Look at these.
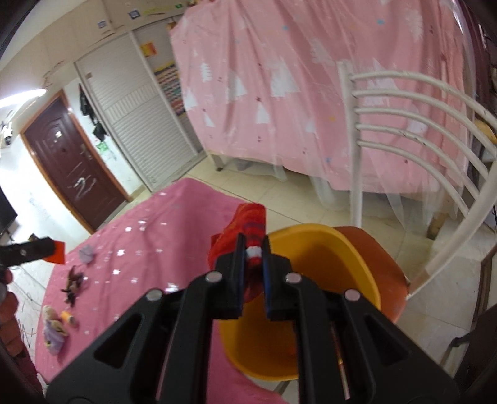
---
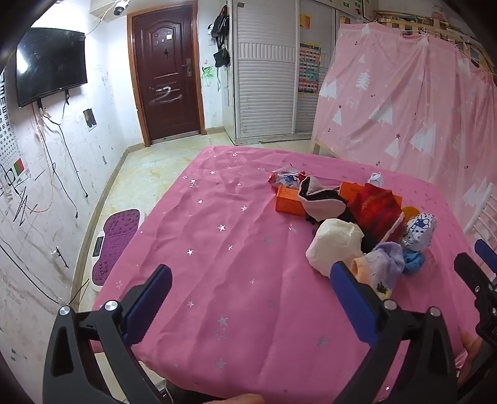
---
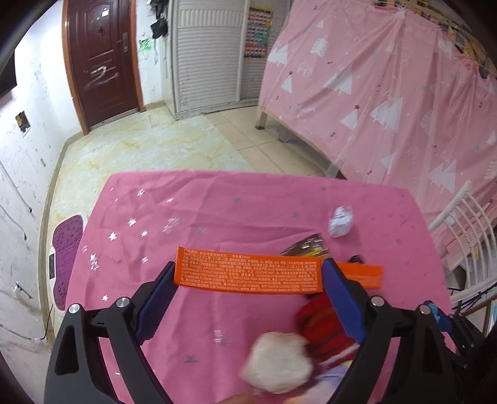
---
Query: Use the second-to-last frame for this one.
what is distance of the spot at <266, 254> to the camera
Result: 0.200m
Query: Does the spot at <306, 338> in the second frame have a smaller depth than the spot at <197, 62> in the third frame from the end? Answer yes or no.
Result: yes
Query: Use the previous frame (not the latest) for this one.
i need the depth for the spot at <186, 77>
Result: 1.965m
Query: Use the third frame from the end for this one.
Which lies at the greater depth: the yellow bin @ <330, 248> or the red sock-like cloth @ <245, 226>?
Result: the yellow bin
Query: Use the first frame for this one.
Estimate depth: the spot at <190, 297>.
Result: 0.063m
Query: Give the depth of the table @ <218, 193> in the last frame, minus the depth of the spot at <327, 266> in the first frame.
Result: -0.068m
